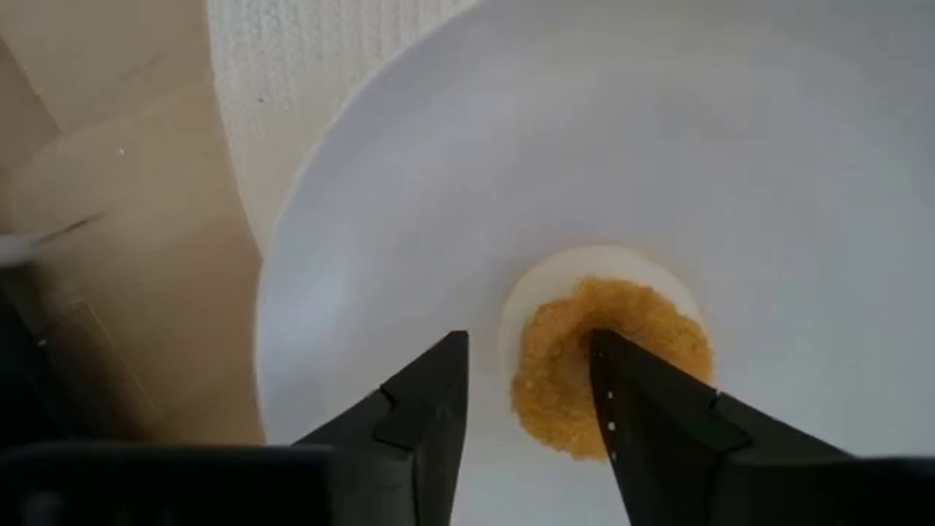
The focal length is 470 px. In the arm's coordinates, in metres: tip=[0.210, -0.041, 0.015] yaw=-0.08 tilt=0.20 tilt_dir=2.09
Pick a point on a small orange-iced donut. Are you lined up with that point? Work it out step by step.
Small orange-iced donut: at (557, 367)
Spot straight below the gripper: (515, 344)
Error right in the image ≈ 0.009 m
Error up in the image ≈ -0.004 m
Image right, in the arm's axes = (cos(yaw), sin(yaw)) = (cos(-0.08), sin(-0.08)) = (0.997, -0.080)
Image up, in the arm's axes = (-sin(yaw), cos(yaw)) = (0.080, 0.997)
Move = error right * image right + error up * image up = 0.009 * (0.997, -0.080) + (-0.004) * (0.080, 0.997) = (0.009, -0.005) m
Goal = tip + move = (0.210, -0.041) + (0.009, -0.005) = (0.219, -0.046) m
Length of the move = sqrt(0.009^2 + (-0.005)^2) = 0.010 m
Lined up (within 0.02 m)? 0.010 < 0.02, so yes
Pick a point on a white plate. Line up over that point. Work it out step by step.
White plate: at (382, 219)
Spot straight below the gripper: (515, 344)
Error right in the image ≈ -0.034 m
Error up in the image ≈ 0.028 m
Image right, in the arm's axes = (cos(yaw), sin(yaw)) = (cos(-0.08), sin(-0.08)) = (0.997, -0.080)
Image up, in the arm's axes = (-sin(yaw), cos(yaw)) = (0.080, 0.997)
Move = error right * image right + error up * image up = -0.034 * (0.997, -0.080) + 0.028 * (0.080, 0.997) = (-0.032, 0.031) m
Goal = tip + move = (0.210, -0.041) + (-0.032, 0.031) = (0.178, -0.010) m
Length of the move = sqrt((-0.032)^2 + 0.031^2) = 0.045 m
Lined up already (within 0.02 m)? 0.045 >= 0.02, so no
